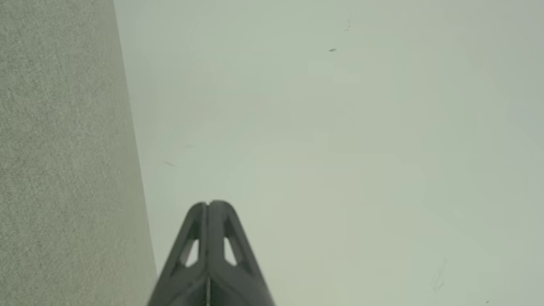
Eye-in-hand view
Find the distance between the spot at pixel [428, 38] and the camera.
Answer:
Close to 389 millimetres.
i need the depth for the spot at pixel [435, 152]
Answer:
419 millimetres or so.
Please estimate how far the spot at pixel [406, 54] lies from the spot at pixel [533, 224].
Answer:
They're about 224 millimetres apart.
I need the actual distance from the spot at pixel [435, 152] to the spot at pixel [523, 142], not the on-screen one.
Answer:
That's roughly 74 millimetres.
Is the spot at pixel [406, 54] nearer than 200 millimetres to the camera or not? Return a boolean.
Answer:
False
